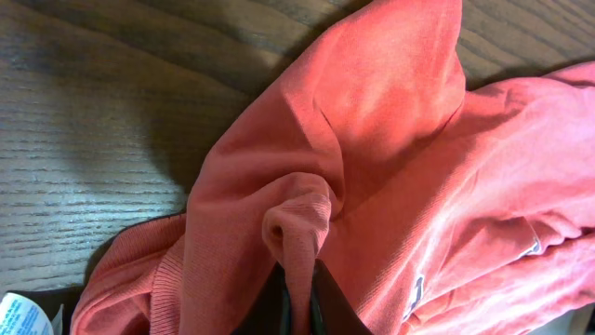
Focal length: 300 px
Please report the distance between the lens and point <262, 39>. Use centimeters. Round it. 13 centimeters
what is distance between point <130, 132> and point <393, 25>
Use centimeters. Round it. 13 centimeters
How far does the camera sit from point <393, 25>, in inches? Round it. 6 inches
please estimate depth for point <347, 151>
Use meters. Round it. 0.16 meters
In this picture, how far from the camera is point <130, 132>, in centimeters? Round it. 12 centimeters
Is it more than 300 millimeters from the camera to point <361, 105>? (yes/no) no
